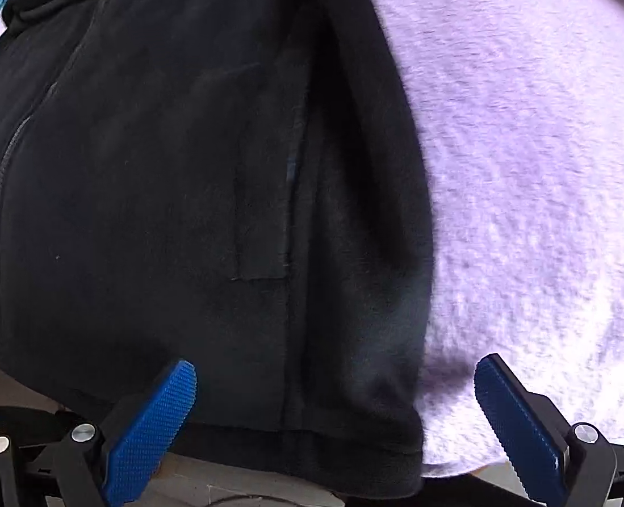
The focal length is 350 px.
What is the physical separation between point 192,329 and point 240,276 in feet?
0.106

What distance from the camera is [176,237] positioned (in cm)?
15.6

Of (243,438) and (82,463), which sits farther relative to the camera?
(243,438)

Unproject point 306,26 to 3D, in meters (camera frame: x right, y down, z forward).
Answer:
(-0.005, -0.117, 0.155)

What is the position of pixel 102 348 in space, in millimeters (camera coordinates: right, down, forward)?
(-110, 48, 155)

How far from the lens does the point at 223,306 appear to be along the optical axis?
0.142m

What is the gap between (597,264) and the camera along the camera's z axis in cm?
11.1

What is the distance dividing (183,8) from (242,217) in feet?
0.520

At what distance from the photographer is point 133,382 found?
0.492ft

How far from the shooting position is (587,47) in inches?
4.89

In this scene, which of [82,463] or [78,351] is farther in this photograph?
[78,351]

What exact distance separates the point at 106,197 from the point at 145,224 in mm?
33

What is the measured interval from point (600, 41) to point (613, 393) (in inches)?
7.76

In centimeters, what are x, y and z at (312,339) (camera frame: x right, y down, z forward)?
(0.0, 3.2, 13.0)

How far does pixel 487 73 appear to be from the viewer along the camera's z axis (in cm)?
13.3

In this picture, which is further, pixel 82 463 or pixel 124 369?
pixel 124 369

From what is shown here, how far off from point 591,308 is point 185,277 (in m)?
0.178

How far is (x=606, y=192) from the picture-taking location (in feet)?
0.363

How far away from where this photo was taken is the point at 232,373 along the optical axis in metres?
0.137

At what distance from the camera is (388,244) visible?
0.402 feet

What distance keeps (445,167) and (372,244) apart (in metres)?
0.045
